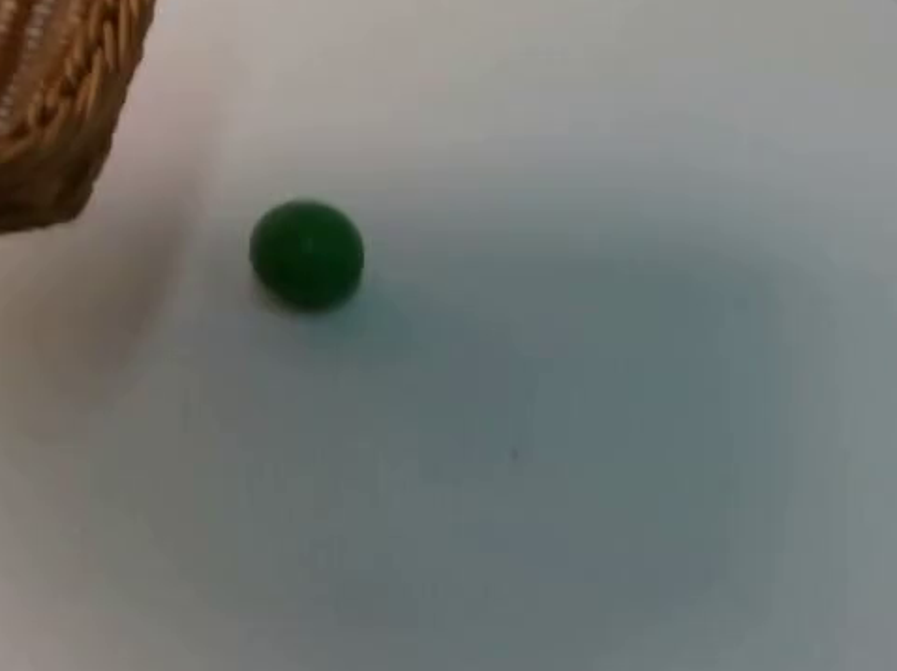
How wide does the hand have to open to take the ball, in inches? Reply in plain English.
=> roughly 1.7 inches
